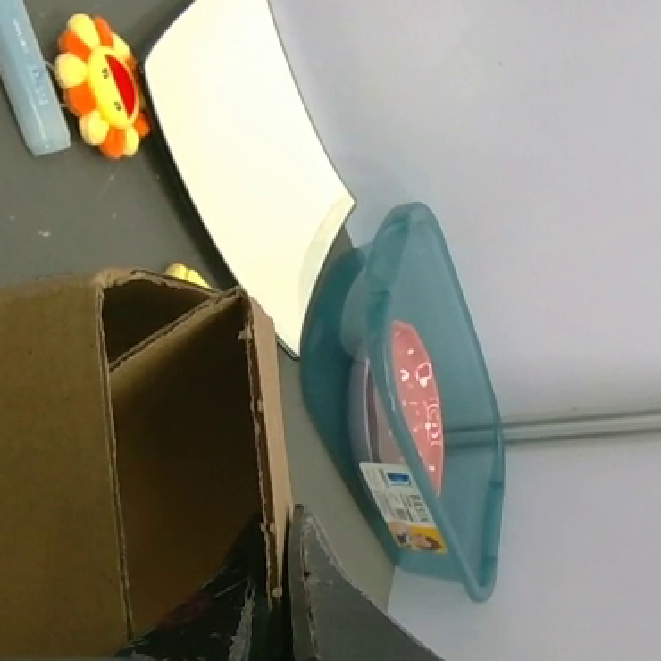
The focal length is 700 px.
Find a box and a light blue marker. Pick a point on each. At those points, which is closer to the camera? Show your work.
Box: at (84, 435), depth: about 9.4 cm
Light blue marker: at (41, 109), depth: about 31.9 cm
Compare the depths: 9.4 < 31.9
Answer: box
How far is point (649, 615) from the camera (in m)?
0.635
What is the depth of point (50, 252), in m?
0.333
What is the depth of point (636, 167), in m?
0.592
